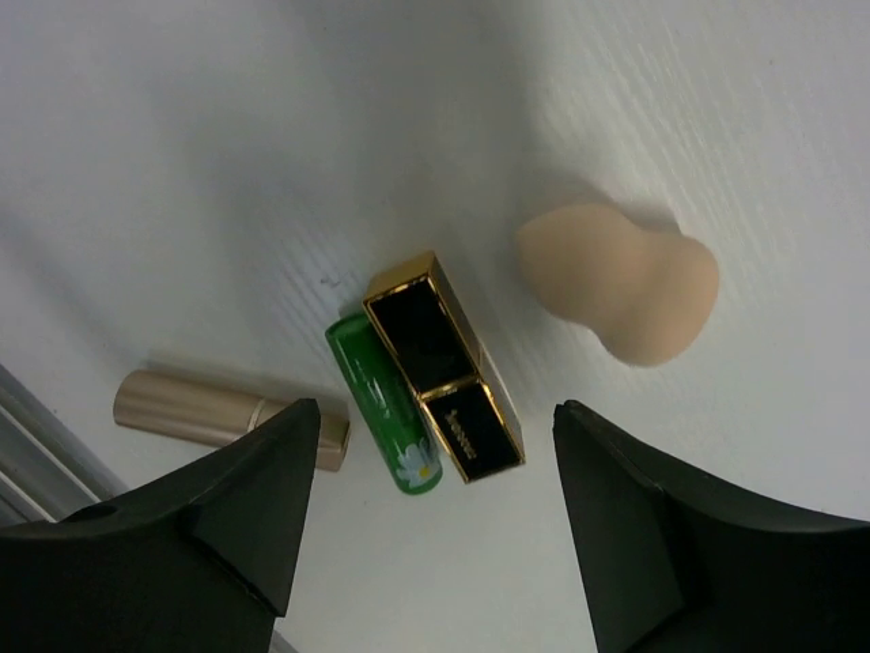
Prompt: How far from the camera would you say the green tube at x=382, y=395 is? Report lengths in inches. Roughly is fine.
Response: 7 inches

Prompt: How far from the camera would you say the box at x=418, y=319 is? Report lengths in inches. Roughly is fine.
Response: 6 inches

